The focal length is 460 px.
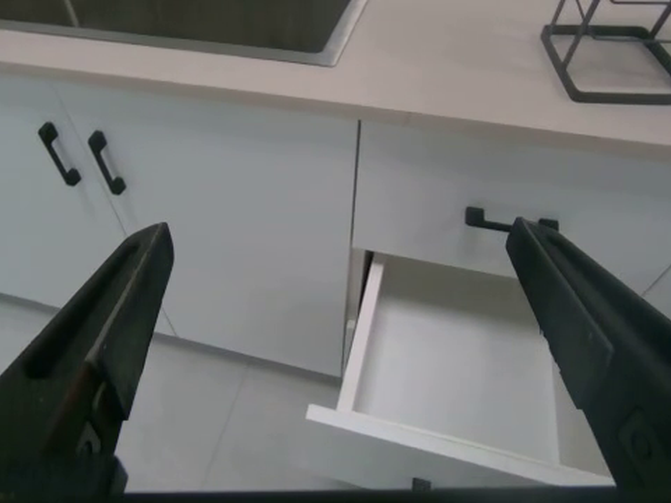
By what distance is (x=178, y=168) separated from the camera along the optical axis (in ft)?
1.997

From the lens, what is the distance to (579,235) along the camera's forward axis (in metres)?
0.563

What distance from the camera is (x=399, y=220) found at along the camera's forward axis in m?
0.602

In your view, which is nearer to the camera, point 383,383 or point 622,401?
point 622,401

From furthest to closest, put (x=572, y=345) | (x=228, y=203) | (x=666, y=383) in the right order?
(x=228, y=203) > (x=572, y=345) > (x=666, y=383)

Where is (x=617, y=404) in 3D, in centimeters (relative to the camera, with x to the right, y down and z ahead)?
(5.3, 2.9, 8.9)

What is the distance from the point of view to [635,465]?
3.31 inches

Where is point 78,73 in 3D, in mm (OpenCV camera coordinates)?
(-294, -204, 507)

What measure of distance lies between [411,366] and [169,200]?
455mm

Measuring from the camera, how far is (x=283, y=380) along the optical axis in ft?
3.564

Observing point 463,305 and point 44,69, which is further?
point 463,305

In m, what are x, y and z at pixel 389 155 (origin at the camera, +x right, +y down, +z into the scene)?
(0.059, -0.109, 0.527)

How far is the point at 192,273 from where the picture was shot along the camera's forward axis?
806 mm

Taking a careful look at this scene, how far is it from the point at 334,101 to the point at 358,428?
346 millimetres

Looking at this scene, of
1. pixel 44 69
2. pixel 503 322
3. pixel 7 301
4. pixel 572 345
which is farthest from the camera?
pixel 7 301

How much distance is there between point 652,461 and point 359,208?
531mm

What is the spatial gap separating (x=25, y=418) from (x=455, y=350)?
0.750 metres

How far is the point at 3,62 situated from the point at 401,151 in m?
0.481

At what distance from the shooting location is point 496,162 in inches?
19.90

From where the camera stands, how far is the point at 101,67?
50.6 centimetres

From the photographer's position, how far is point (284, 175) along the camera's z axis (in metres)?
0.582

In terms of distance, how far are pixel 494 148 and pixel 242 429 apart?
81.8 centimetres

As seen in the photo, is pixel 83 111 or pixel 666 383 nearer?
pixel 666 383
